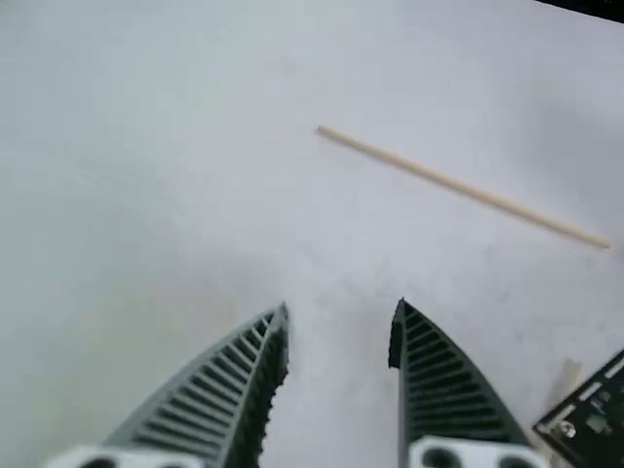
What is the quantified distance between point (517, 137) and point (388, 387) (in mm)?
180

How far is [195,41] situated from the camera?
348 mm

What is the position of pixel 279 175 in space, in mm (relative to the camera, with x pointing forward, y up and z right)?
(280, 37, -22)

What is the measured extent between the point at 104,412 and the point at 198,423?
0.528 feet

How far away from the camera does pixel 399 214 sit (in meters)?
0.261

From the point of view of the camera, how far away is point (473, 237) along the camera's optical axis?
0.252 metres

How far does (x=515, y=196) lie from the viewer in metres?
0.264

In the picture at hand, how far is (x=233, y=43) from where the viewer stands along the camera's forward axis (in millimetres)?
344

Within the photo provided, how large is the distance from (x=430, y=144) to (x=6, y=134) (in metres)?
0.295

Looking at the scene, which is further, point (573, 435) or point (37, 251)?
point (37, 251)

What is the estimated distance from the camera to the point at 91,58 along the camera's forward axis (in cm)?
34.5

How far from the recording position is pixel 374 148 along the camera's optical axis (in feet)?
0.941

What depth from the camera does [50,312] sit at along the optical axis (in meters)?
0.244

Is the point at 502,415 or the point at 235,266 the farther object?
the point at 235,266

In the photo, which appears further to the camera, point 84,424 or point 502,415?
point 84,424

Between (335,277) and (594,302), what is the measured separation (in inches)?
5.29

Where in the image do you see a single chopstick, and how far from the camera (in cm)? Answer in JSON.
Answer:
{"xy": [458, 184], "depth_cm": 27.0}

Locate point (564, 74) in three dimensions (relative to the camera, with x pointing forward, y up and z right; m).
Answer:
(0.311, 0.111, 0.176)
